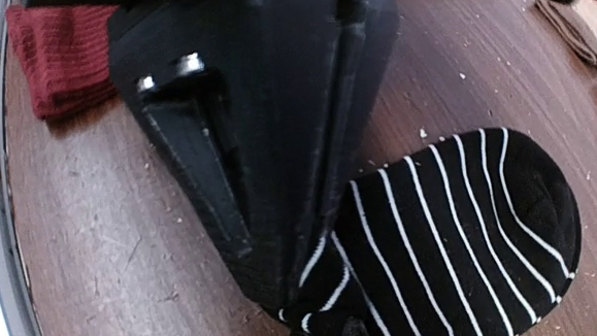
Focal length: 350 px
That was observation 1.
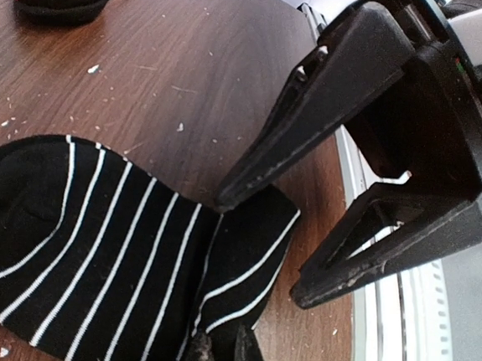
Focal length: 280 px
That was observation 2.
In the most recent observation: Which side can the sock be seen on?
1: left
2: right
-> 1
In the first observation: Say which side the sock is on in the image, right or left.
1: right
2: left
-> 1
